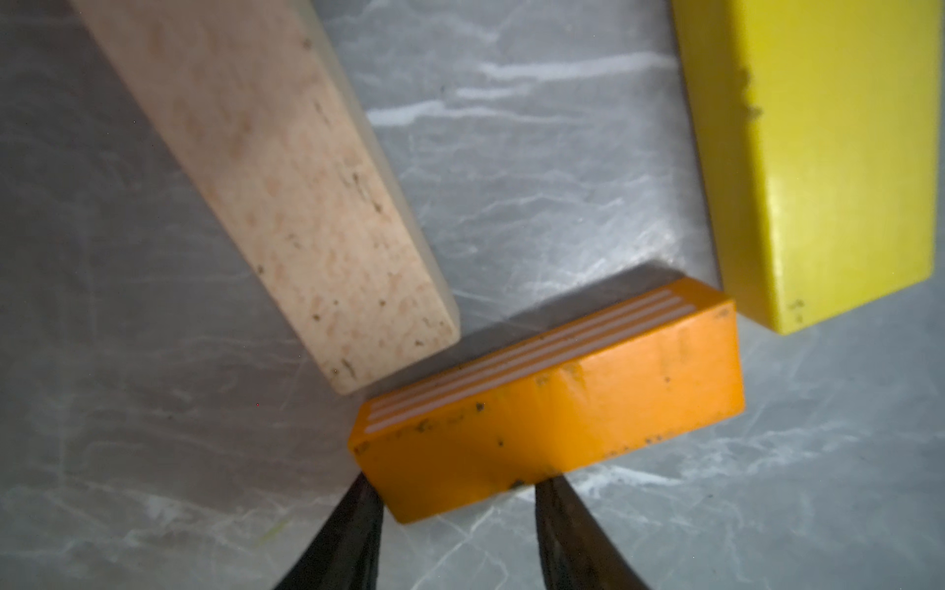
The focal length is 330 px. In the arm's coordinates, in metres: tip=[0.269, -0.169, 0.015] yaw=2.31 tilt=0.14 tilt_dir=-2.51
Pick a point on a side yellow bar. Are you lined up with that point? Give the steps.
Side yellow bar: at (815, 78)
Spot straight below the gripper: (462, 476)
Gap right in the image ≈ 0.058 m
Gap up in the image ≈ 0.090 m
Image right, in the arm's axes = (cos(yaw), sin(yaw)) = (cos(2.31), sin(2.31)) = (-0.674, 0.739)
Image up, in the arm's axes = (-sin(yaw), cos(yaw)) = (-0.739, -0.674)
Move = gap right × image right + gap up × image up = 0.058 × (-0.674, 0.739) + 0.090 × (-0.739, -0.674) = (-0.106, -0.018) m
Target = tip + move = (0.269, -0.169) + (-0.106, -0.018) = (0.163, -0.187) m
Length of the move = √((-0.106)² + (-0.018)²) = 0.108 m
Lined up (within 0.02 m)? 0.108 ≥ 0.02, so no
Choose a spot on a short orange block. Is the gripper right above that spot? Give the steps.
Short orange block: at (628, 377)
Spot straight below the gripper: (462, 476)
Gap right in the image ≈ 0.035 m
Gap up in the image ≈ 0.038 m
Image right, in the arm's axes = (cos(yaw), sin(yaw)) = (cos(2.31), sin(2.31)) = (-0.674, 0.739)
Image up, in the arm's axes = (-sin(yaw), cos(yaw)) = (-0.739, -0.674)
Move = gap right × image right + gap up × image up = 0.035 × (-0.674, 0.739) + 0.038 × (-0.739, -0.674) = (-0.052, 0.000) m
Target = tip + move = (0.269, -0.169) + (-0.052, 0.000) = (0.217, -0.169) m
Length of the move = √((-0.052)² + 0.000²) = 0.052 m
Lined up (within 0.02 m)? 0.052 ≥ 0.02, so no
